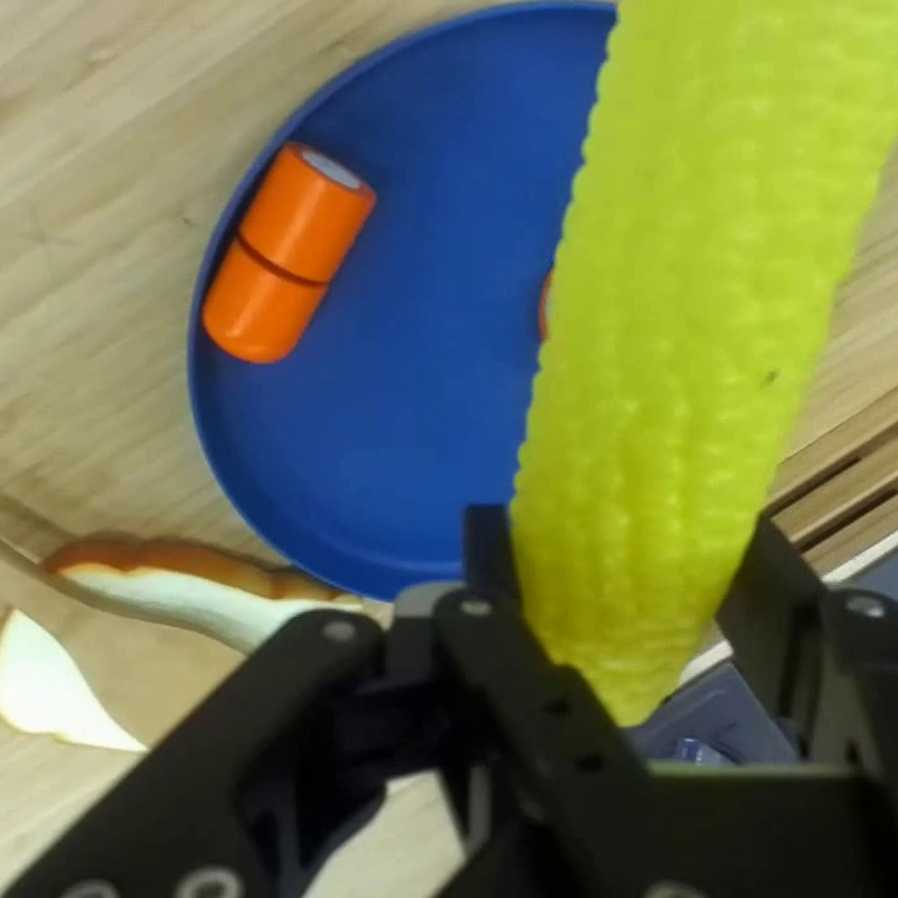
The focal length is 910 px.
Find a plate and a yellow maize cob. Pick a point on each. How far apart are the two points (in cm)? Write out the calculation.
Plate: pixel (429, 424), depth ≈ 38.1 cm
Yellow maize cob: pixel (705, 286), depth ≈ 12.2 cm
Gap in the image plane ≈ 4.6 cm
Depth gap = 38.1 - 12.2 = 25.9 cm
Total distance = √(gap in the image plane² + depth gap²) = √(4.6² + 25.9²) = 26.3 cm
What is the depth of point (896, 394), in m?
0.435
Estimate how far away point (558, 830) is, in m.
0.077
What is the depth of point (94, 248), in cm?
29.3
